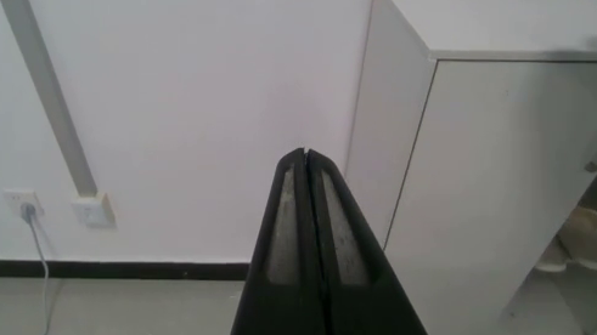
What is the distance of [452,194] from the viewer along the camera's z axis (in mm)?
440

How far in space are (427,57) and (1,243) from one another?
0.911 meters

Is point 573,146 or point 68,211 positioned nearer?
point 573,146

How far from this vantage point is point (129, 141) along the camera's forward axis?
0.661 meters

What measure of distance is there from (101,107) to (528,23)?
1.897ft

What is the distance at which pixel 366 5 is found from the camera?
1.801 ft

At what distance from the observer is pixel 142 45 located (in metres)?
0.562

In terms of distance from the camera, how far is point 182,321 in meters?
0.819

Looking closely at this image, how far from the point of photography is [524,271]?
554 millimetres

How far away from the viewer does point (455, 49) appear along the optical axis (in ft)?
1.108

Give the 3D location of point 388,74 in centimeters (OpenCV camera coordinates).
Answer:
(10.2, -10.7, 46.9)

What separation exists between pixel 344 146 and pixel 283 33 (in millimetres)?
221

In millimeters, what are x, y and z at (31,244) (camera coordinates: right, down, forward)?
(-574, 165, 809)

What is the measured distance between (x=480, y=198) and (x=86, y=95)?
572mm

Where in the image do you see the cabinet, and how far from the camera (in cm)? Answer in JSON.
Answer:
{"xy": [495, 137], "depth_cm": 39.7}

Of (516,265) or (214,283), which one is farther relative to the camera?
(214,283)

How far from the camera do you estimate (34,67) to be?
55.4 centimetres

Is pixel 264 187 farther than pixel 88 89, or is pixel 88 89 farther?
pixel 264 187
